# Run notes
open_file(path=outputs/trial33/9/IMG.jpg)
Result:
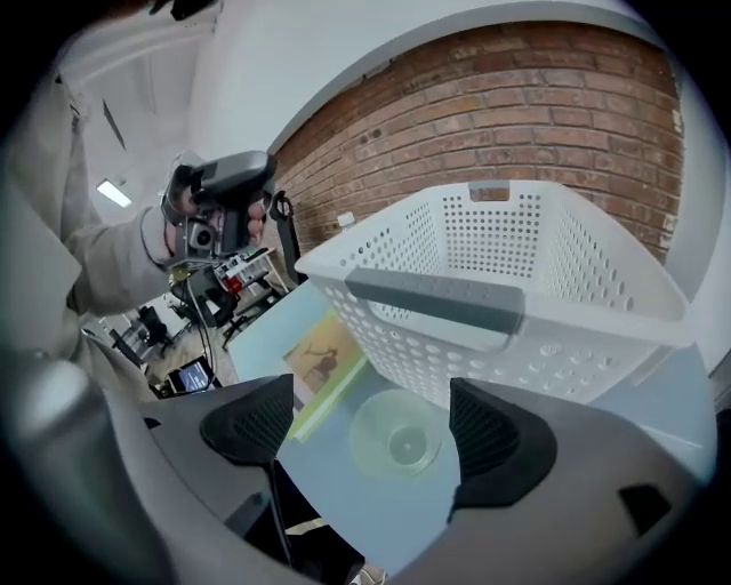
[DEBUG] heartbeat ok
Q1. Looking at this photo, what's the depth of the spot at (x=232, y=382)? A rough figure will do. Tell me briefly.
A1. Depth: 55 in.

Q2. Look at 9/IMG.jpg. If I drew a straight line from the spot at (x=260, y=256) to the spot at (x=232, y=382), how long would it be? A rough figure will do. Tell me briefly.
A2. Around 56 in, point to point.

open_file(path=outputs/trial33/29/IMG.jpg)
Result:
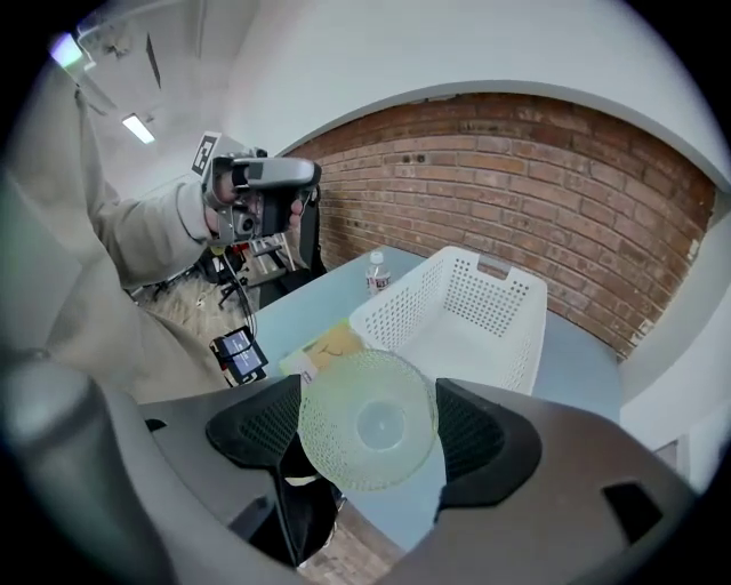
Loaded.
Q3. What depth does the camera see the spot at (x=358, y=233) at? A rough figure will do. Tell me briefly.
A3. About 44 in from the camera.

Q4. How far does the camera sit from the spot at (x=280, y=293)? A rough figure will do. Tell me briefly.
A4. Depth: 40 in.

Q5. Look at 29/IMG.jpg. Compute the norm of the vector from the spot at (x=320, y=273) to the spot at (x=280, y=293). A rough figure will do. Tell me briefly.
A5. About 13 in.

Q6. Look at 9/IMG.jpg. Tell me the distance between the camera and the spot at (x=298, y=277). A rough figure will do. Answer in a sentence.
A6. The depth is 40 in.

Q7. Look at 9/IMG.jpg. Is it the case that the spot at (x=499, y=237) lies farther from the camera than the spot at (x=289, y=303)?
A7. No

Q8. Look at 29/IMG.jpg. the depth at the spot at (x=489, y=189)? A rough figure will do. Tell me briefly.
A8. Somewhere near 18 in.

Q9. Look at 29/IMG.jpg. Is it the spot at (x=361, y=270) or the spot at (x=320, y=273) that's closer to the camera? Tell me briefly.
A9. Going with the spot at (x=361, y=270).

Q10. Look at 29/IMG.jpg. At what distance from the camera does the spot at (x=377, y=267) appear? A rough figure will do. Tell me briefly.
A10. Roughly 16 in.

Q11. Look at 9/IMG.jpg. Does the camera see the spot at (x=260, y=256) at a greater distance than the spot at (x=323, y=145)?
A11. Yes

